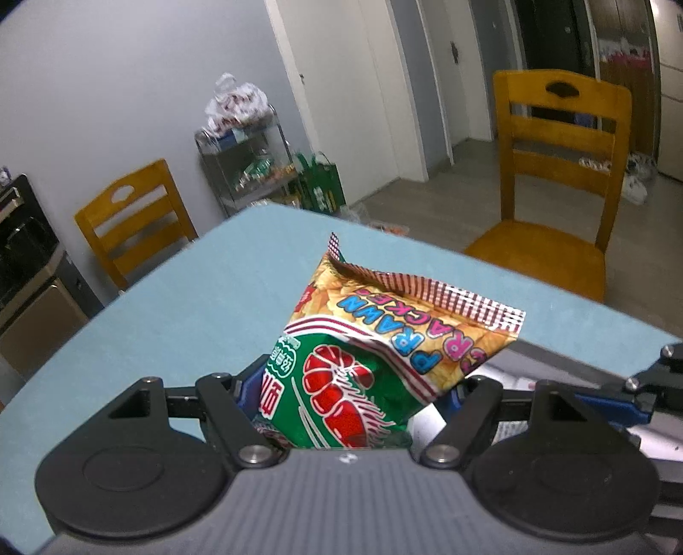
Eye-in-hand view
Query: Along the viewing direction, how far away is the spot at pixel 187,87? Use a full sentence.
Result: In this image, the depth of the spot at pixel 187,87 is roughly 40.8 inches.
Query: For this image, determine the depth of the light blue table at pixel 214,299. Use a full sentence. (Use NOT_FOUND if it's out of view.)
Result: The camera sees the light blue table at pixel 214,299 at a depth of 15.2 inches.
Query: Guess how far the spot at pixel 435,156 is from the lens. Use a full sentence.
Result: In camera coordinates, the spot at pixel 435,156 has a depth of 88.6 inches.
